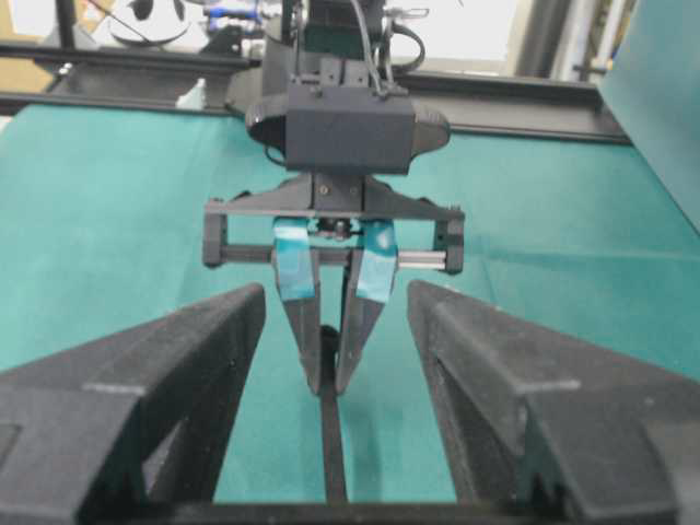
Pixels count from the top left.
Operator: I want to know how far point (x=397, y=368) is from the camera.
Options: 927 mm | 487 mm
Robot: 487 mm
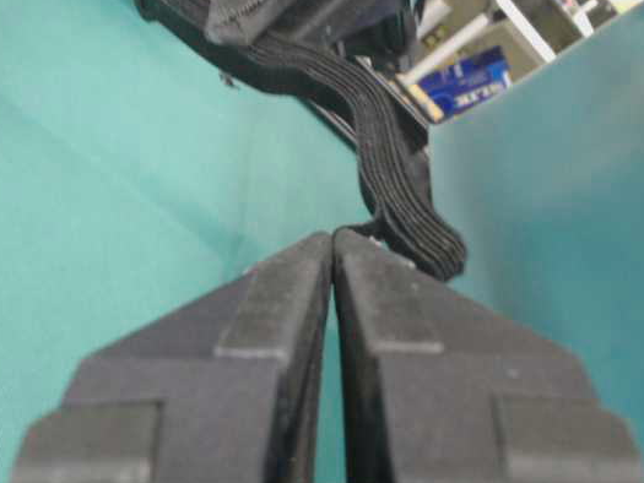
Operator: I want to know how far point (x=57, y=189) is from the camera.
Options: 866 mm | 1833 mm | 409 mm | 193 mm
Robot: 409 mm
